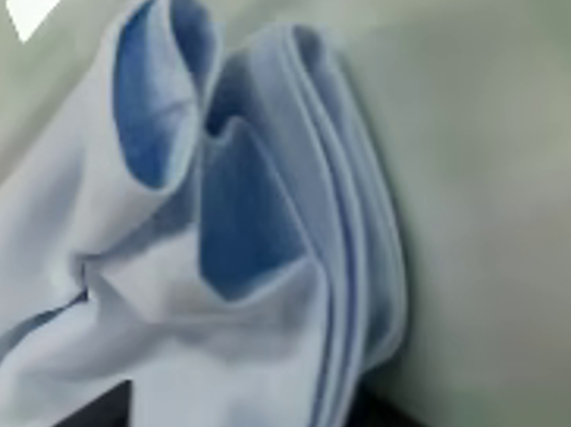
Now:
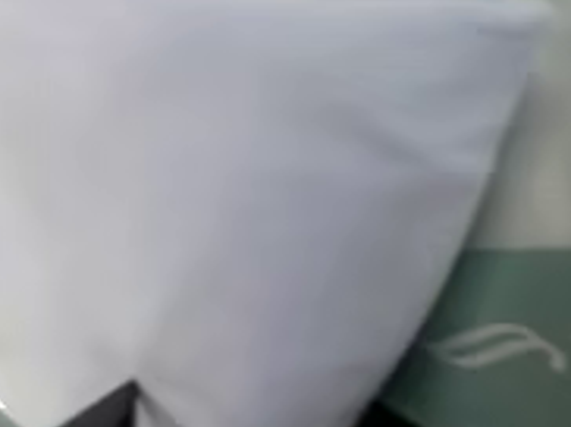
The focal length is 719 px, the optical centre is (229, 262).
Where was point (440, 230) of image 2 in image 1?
out of view
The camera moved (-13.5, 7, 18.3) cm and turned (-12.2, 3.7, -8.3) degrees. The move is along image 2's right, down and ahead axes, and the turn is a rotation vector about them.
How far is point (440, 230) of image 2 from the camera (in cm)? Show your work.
Same point in image 1: out of view, so can't triangulate
Depth ≈ 13.4 cm
